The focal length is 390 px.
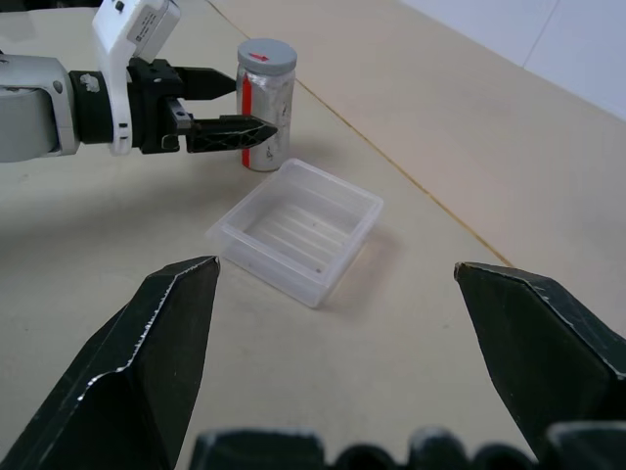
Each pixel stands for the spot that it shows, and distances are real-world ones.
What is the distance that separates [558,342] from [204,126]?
0.263 metres

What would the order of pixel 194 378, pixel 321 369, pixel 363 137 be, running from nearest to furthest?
pixel 194 378 < pixel 321 369 < pixel 363 137

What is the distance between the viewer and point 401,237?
0.340 metres

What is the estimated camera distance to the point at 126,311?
67mm

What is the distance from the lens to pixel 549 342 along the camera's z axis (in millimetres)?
68

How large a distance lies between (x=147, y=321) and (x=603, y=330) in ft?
0.250

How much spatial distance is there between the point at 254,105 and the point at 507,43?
0.521 m

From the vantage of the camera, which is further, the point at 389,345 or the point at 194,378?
the point at 389,345

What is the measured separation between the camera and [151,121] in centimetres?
26.8

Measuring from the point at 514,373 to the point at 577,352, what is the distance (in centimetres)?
1.8

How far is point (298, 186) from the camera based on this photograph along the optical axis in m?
0.354

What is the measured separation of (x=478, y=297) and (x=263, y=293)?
0.679ft

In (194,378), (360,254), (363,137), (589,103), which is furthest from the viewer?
(589,103)

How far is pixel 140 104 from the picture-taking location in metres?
0.262

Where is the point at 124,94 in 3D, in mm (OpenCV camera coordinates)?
(-120, -91, 252)

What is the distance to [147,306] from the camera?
0.068m

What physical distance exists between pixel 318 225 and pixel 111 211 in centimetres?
17.0

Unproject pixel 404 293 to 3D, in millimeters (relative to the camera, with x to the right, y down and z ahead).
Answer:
(75, 46, 298)

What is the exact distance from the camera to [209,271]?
9.6 cm

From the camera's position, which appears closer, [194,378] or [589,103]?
[194,378]

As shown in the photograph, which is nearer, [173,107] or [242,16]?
[173,107]

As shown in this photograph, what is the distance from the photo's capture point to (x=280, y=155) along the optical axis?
0.374m

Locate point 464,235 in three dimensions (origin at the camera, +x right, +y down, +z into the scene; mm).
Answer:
(143, 2, 349)
